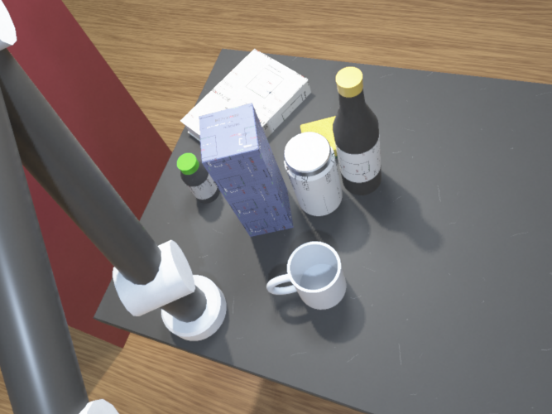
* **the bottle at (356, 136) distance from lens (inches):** 24.8
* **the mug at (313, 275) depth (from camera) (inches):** 28.1
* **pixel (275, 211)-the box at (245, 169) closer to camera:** box at (245, 169)
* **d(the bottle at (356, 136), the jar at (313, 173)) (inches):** 2.8
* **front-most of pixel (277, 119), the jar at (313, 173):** jar at (313, 173)
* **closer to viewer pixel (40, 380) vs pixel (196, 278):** pixel (40, 380)
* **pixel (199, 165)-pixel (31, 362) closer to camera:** pixel (31, 362)
